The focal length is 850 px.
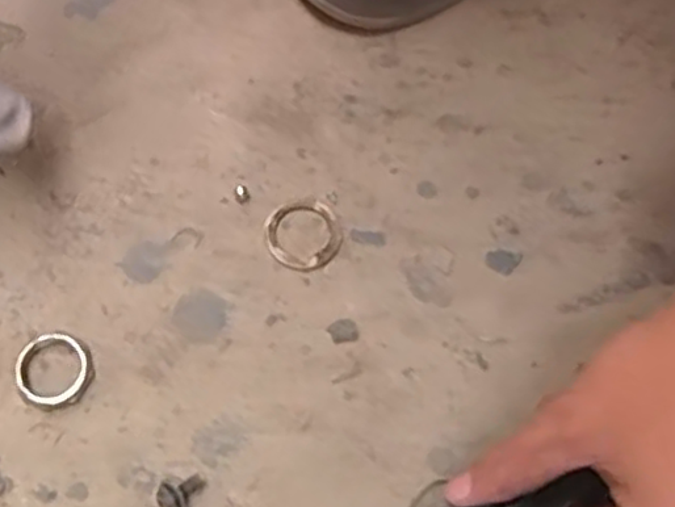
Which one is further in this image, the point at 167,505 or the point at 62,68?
the point at 62,68

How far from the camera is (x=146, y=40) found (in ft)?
1.370

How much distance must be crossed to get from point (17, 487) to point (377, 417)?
0.490 feet

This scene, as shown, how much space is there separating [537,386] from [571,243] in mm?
68

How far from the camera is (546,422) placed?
0.312 m

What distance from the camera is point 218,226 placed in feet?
1.252

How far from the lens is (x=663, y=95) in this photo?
1.388 feet

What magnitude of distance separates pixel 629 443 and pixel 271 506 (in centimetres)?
13.7

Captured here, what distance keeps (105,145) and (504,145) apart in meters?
0.189

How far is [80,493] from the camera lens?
1.097 ft

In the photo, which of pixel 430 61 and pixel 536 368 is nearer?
pixel 536 368

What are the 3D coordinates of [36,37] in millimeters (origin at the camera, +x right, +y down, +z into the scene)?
(-154, -110, 415)

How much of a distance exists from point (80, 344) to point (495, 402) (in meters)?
0.176

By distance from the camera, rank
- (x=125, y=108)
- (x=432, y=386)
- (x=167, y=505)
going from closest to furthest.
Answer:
(x=167, y=505) < (x=432, y=386) < (x=125, y=108)

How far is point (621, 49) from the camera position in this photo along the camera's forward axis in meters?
0.434

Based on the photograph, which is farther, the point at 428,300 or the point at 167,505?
the point at 428,300

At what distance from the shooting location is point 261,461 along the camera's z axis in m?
0.345

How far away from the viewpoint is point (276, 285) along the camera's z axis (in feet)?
1.225

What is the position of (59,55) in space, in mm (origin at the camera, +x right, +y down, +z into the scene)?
(-140, -100, 411)

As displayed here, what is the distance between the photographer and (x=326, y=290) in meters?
0.374

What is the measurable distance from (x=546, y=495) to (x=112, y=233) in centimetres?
21.0

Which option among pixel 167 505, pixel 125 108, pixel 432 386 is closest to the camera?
pixel 167 505

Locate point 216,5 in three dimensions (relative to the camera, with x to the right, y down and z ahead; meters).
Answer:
(-0.063, -0.128, 0.430)
